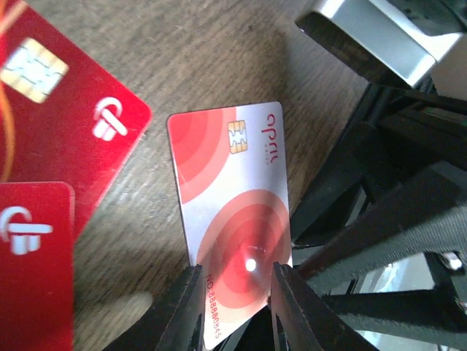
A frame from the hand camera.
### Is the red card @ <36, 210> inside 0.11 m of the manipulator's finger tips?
yes

